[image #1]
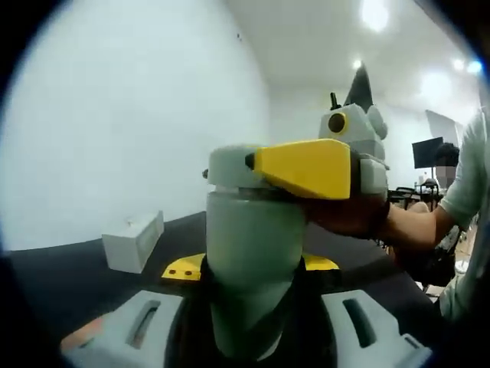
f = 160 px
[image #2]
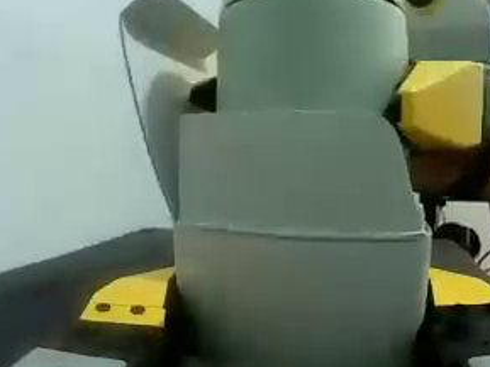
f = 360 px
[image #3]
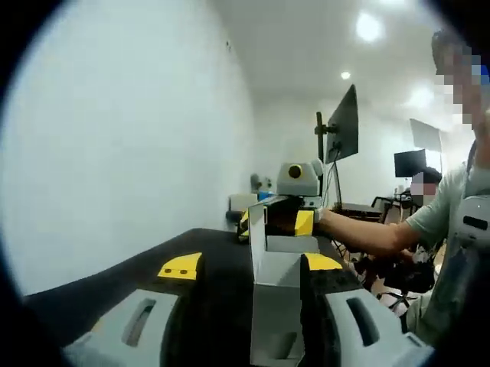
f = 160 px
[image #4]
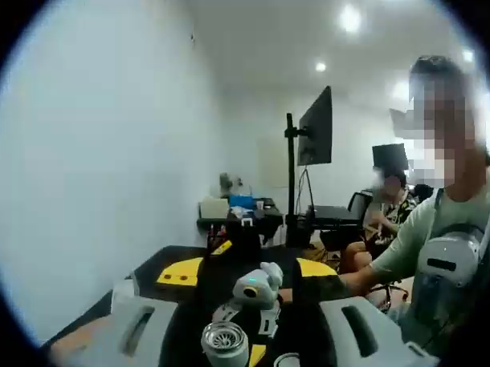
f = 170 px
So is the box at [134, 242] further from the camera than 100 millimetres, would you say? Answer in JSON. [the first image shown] {"result": true}
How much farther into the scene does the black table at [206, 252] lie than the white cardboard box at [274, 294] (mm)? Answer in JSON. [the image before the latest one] {"result_mm": 412}
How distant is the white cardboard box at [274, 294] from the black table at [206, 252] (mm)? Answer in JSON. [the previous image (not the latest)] {"result_mm": 470}
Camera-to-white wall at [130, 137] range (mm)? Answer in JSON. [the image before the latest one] {"result_mm": 410}
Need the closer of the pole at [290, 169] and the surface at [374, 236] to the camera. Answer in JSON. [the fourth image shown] {"result": "pole at [290, 169]"}
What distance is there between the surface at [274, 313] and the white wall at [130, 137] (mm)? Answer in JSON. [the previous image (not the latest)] {"result_mm": 571}
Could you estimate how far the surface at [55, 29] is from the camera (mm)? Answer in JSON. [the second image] {"result_mm": 525}
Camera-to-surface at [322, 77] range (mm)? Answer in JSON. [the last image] {"result_mm": 1907}
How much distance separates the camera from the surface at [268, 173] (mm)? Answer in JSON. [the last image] {"result_mm": 2453}
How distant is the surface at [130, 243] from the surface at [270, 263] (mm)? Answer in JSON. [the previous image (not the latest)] {"result_mm": 505}
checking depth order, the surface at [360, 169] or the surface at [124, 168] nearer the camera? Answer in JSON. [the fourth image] {"result": "surface at [124, 168]"}
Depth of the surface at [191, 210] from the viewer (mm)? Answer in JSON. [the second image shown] {"result_mm": 96}
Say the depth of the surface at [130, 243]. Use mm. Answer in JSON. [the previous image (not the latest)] {"result_mm": 399}
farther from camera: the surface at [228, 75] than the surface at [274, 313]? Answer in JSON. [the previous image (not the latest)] {"result": true}
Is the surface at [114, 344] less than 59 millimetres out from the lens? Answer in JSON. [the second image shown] {"result": false}
